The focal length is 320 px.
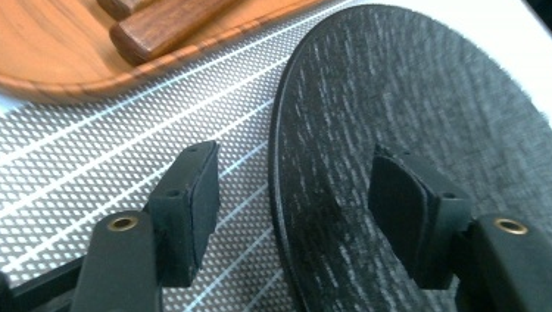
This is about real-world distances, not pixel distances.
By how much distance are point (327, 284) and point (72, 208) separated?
0.076 m

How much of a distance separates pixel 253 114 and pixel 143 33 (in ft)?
0.158

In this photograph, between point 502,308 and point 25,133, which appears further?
point 25,133

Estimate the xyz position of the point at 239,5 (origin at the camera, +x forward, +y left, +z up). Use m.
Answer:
(0.141, 0.016, 0.067)

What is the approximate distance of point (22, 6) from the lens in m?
0.099

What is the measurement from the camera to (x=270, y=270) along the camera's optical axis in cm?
10.7

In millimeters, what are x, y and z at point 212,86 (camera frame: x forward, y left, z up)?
(123, 25, 27)

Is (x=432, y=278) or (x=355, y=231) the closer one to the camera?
(x=432, y=278)

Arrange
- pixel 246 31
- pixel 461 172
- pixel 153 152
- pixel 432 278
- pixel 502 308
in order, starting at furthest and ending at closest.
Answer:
1. pixel 461 172
2. pixel 246 31
3. pixel 153 152
4. pixel 432 278
5. pixel 502 308

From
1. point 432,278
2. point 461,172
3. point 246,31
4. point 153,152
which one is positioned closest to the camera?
point 432,278

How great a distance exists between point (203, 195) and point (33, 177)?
0.050 metres

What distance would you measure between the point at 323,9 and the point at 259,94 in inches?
2.96

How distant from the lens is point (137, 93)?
10.8 centimetres

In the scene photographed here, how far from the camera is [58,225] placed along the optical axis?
0.084m

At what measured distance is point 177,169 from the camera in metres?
0.076

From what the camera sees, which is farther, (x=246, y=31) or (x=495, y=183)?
(x=495, y=183)

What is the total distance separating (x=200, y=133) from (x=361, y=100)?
0.069 m

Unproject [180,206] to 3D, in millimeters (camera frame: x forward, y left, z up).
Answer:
(65, 20, -10)

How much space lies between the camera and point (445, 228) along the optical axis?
0.070 meters

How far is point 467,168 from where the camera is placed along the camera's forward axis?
0.542 ft

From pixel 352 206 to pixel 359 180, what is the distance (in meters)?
0.013

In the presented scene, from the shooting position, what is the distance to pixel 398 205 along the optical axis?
8.4 cm

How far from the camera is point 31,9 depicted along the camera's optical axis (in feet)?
0.327
